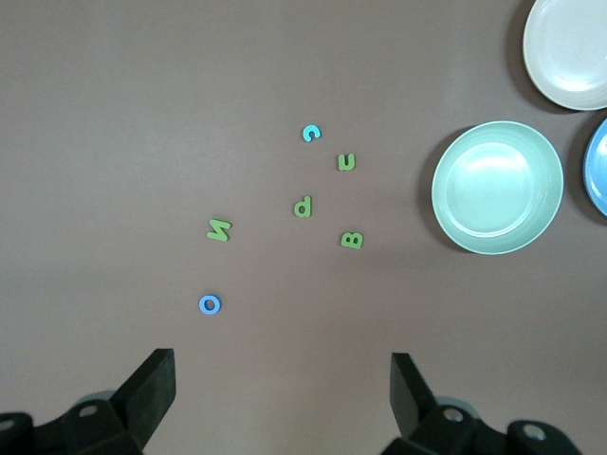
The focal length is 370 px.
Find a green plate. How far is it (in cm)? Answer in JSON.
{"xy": [498, 175], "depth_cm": 55.8}
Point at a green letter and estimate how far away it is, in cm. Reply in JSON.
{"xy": [218, 225], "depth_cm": 56.8}
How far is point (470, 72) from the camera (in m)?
0.54
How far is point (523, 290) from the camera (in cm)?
59.4
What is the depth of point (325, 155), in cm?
55.7
